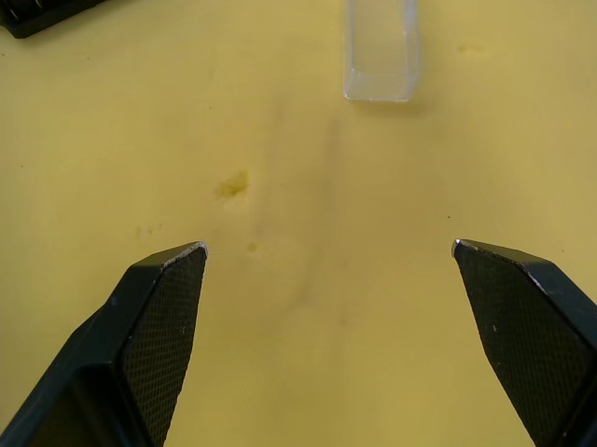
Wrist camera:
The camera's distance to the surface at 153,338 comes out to 2.6 inches.
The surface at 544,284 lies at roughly 2.7 inches from the camera.
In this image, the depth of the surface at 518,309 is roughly 2.9 inches.
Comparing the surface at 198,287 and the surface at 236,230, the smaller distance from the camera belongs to the surface at 198,287.
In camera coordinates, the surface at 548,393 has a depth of 2.6 inches.
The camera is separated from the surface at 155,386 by 2.6 inches.
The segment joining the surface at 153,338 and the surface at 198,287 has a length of 1.2 inches.
